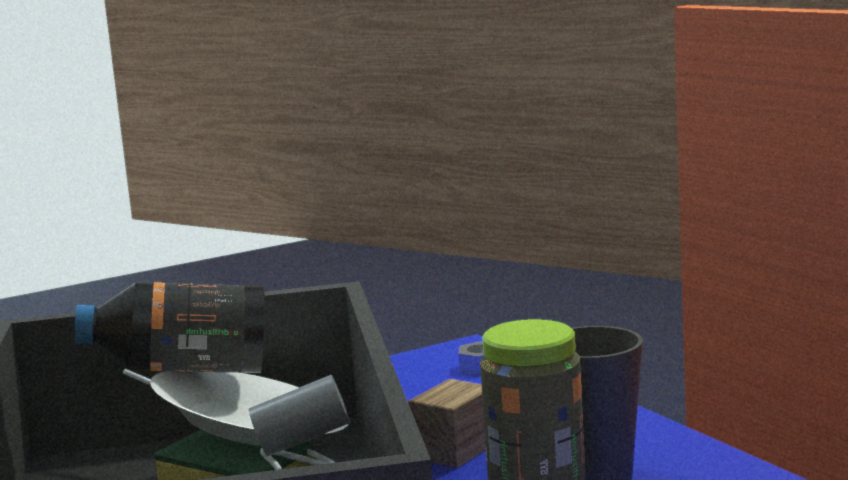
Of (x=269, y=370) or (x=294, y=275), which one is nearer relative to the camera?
(x=269, y=370)

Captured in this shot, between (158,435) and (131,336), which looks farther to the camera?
(158,435)

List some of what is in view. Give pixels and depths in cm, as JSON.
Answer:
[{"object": "block", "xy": [451, 421], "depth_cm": 103.9}, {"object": "jar", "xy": [532, 402], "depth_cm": 90.2}]

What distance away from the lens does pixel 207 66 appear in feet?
19.736

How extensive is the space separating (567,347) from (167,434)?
0.401 meters

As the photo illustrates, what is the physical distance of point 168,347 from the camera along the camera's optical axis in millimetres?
1014

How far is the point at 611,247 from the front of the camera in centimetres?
497.9

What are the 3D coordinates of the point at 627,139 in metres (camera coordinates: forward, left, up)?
(4.834, -0.728, 0.360)

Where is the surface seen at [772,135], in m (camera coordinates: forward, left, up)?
(1.346, -0.347, 0.104)

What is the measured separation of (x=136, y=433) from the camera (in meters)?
1.137

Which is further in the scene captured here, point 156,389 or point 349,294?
point 349,294

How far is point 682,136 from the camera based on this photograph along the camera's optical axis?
1468 mm

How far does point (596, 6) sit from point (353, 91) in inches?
47.15

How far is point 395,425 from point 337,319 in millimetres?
330

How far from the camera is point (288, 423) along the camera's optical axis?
0.911 m

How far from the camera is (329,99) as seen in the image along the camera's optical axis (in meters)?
5.632

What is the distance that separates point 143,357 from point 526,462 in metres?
0.305

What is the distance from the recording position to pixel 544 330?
92.8 cm
